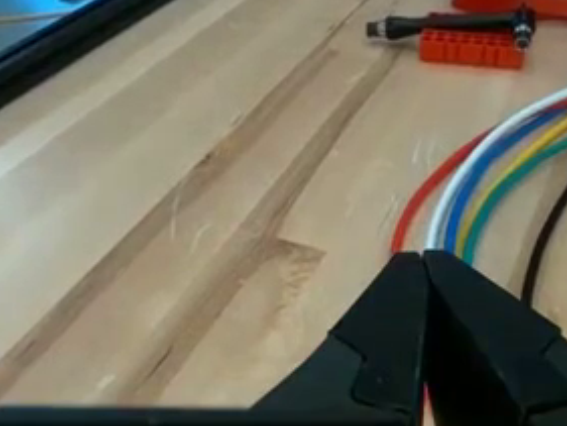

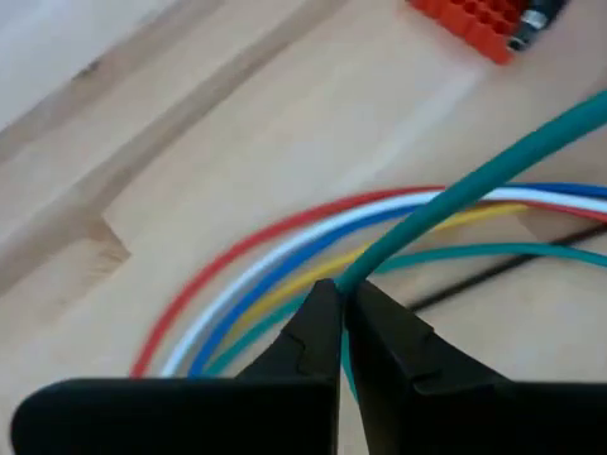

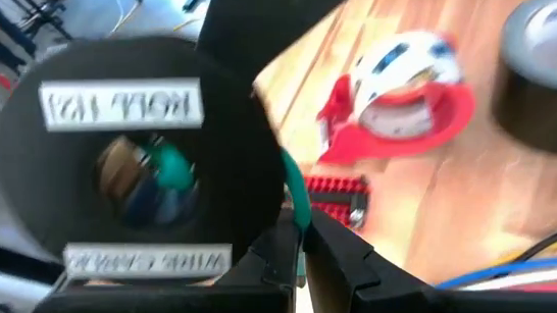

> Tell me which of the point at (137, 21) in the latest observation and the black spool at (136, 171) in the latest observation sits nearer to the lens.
black spool at (136, 171) in the latest observation
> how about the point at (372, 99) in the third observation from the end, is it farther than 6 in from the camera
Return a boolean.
True
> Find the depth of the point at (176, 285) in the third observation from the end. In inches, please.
10.8
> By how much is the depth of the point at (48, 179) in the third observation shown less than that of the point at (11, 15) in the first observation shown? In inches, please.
101.2
